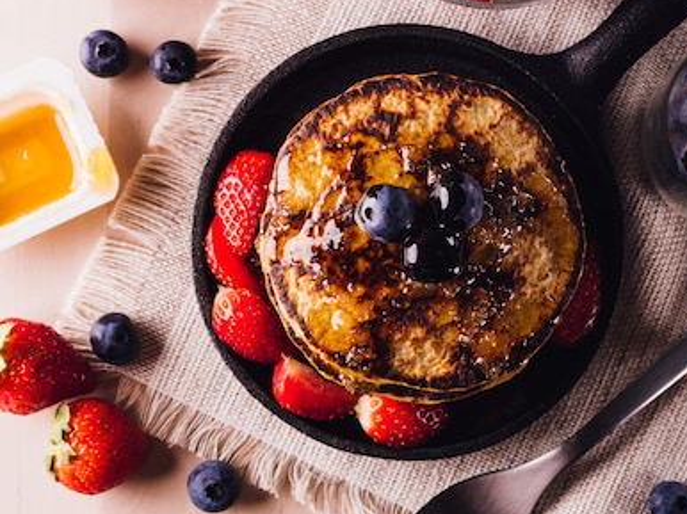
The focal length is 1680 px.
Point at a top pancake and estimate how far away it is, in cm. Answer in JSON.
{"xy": [372, 276], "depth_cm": 49.5}
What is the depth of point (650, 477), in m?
0.55
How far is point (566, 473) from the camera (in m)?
0.55
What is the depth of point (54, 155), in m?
0.55
